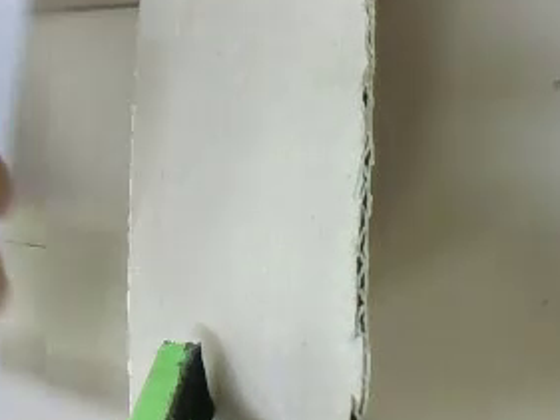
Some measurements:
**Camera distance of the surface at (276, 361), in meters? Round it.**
~0.14 m

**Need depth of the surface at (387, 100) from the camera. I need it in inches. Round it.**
~11 in

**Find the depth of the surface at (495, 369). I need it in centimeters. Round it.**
~28 cm

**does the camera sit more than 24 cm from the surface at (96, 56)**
yes

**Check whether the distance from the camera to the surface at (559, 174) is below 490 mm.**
yes

